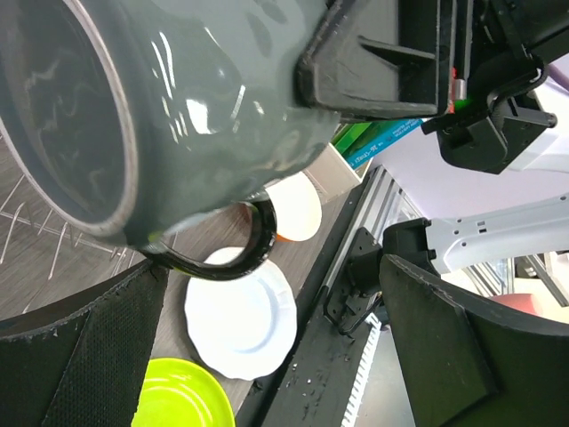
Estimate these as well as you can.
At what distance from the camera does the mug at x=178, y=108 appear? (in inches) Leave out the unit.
3.0
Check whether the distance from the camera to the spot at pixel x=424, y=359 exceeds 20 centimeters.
No.
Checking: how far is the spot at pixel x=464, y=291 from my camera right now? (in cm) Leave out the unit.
9.8
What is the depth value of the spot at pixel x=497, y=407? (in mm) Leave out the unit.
73
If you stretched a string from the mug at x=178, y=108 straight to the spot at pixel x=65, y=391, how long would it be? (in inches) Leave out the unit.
2.6
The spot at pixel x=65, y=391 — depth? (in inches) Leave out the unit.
2.9
